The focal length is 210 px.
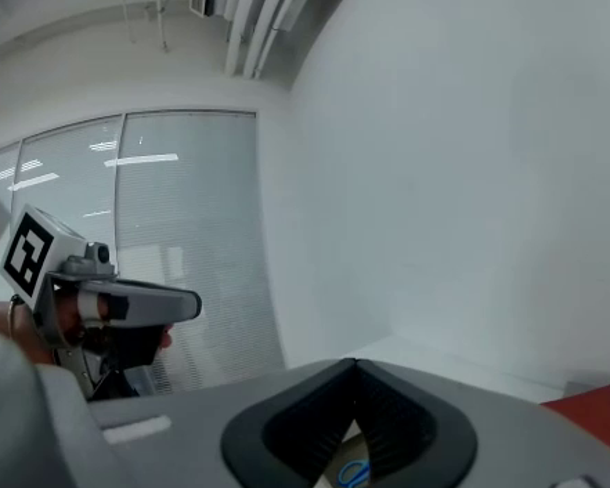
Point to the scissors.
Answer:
(353, 474)

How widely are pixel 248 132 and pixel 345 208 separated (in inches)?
46.22

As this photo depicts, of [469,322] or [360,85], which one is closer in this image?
[469,322]

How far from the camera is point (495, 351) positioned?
34.6cm

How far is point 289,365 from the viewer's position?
1564mm

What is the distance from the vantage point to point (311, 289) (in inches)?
59.23

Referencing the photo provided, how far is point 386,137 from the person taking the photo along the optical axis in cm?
67.4

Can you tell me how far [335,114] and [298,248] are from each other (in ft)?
3.170

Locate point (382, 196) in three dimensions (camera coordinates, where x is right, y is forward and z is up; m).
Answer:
(0.280, 0.729, 0.179)

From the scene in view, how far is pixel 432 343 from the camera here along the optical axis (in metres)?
0.553

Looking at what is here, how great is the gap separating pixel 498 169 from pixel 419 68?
1.403 ft

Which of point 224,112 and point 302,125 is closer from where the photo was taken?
point 302,125

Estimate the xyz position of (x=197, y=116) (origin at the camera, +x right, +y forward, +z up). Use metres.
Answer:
(-0.880, 1.505, 0.986)

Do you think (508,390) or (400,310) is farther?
(400,310)

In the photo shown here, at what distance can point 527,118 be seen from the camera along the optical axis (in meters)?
0.246

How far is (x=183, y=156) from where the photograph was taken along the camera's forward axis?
146.4 centimetres

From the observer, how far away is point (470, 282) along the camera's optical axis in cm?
42.3

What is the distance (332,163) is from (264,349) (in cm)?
140.4
